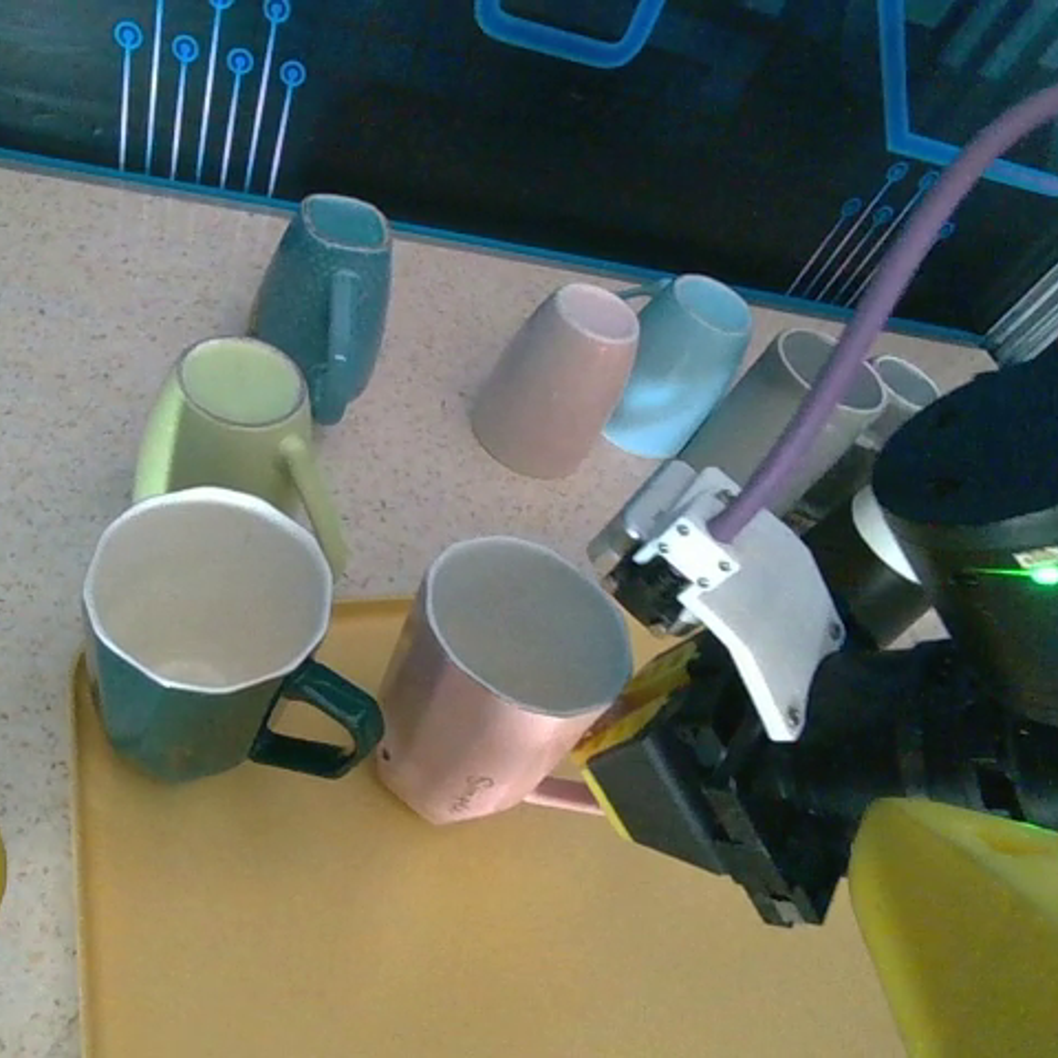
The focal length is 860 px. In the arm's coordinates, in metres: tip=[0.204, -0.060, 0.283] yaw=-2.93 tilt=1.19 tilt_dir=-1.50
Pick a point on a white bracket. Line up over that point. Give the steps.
White bracket: at (761, 622)
Where the gripper would land: below the image
Gap right in the image ≈ 0.127 m
Gap up in the image ≈ 0.104 m
Image right, in the arm's axes = (cos(yaw), sin(yaw)) = (cos(-2.93), sin(-2.93)) = (-0.978, -0.210)
Image up, in the arm's axes = (-sin(yaw), cos(yaw)) = (0.210, -0.978)
Move = gap right · image right + gap up · image up = 0.127 · (-0.978, -0.210) + 0.104 · (0.210, -0.978) = (-0.102, -0.128) m
Goal = tip + move = (0.204, -0.060) + (-0.102, -0.128) = (0.102, -0.188) m
Distance to move = √((-0.102)² + (-0.128)²) = 0.164 m
Already lined up (within 0.02 m)? 0.164 ≥ 0.02, so no
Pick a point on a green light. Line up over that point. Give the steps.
Green light: at (1039, 574)
Where the gripper would land: below the image
Gap right in the image ≈ 0.125 m
Gap up in the image ≈ 0.066 m
Image right, in the arm's axes = (cos(yaw), sin(yaw)) = (cos(-2.93), sin(-2.93)) = (-0.978, -0.210)
Image up, in the arm's axes = (-sin(yaw), cos(yaw)) = (0.210, -0.978)
Move = gap right · image right + gap up · image up = 0.125 · (-0.978, -0.210) + 0.066 · (0.210, -0.978) = (-0.108, -0.091) m
Goal = tip + move = (0.204, -0.060) + (-0.108, -0.091) = (0.096, -0.151) m
Distance to move = √((-0.108)² + (-0.091)²) = 0.141 m
Already lined up (within 0.02 m)? 0.141 ≥ 0.02, so no
